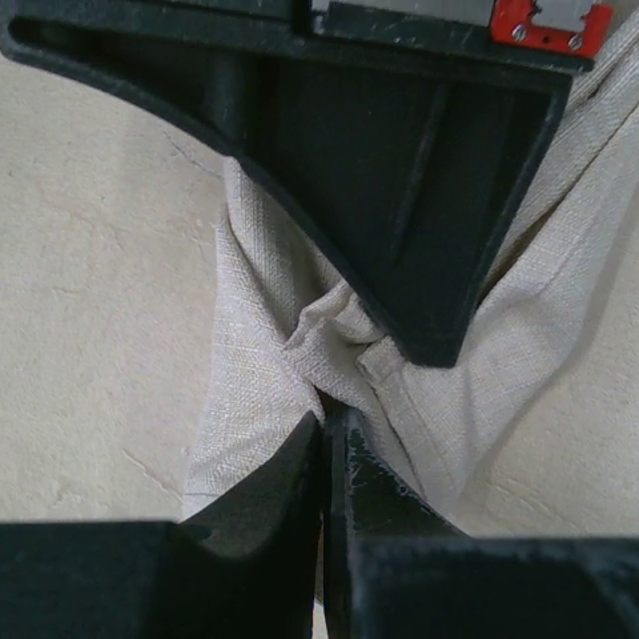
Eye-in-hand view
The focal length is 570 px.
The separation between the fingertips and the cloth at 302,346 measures 22 millimetres.
